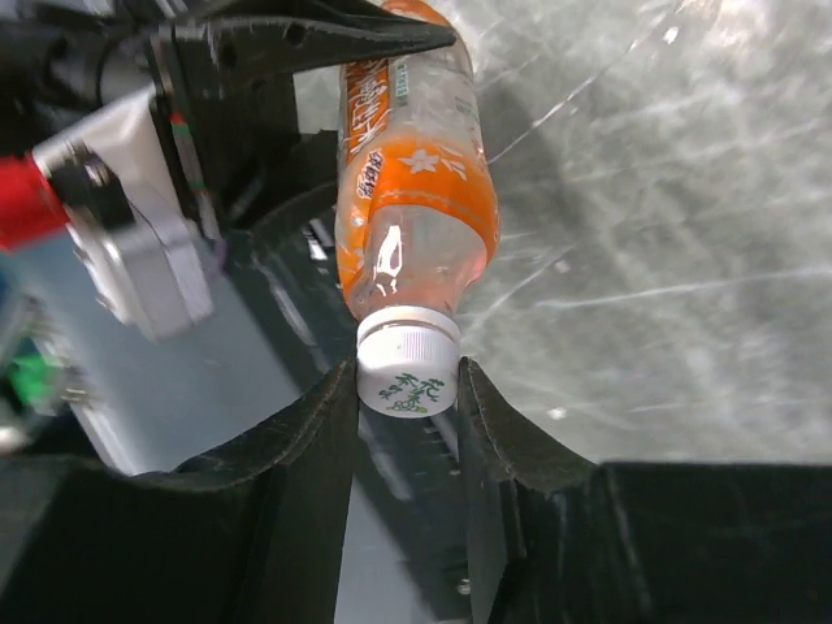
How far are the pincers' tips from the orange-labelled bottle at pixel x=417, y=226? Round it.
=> 2 in
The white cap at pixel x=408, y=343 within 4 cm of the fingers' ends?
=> Yep
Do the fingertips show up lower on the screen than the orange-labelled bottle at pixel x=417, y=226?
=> Yep
